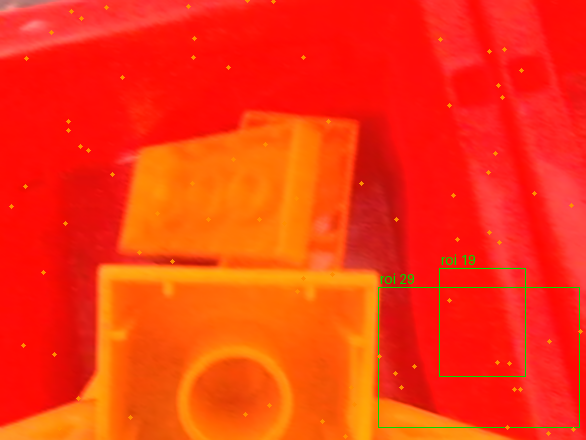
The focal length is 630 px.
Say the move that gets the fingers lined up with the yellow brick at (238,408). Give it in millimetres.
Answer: left: 0 mm and up: 11 mm
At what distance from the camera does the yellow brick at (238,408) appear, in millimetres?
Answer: approx. 82 mm
